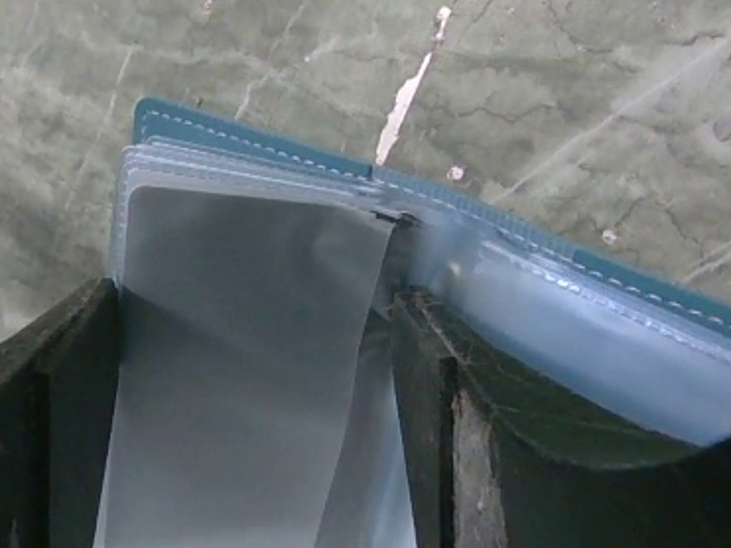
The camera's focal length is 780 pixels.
1. Roughly how far is the point at (168, 491) from the point at (136, 245) in the actual scene (cm)? No need to be exact.
6 cm
2. Roughly how far is the point at (140, 215) from the point at (605, 178) in the actual scene (cm)? No need to be exact.
8 cm
3. Roughly how far is the point at (194, 316) from the point at (406, 393) in the actual scene (cm)? No need to be exact.
5 cm
4. depth from camera for the point at (168, 491)
I need it in cm. No need to be exact.
17 cm
5. Would the point at (194, 316) be more than 8.4 cm from the camera in this shot?
Yes
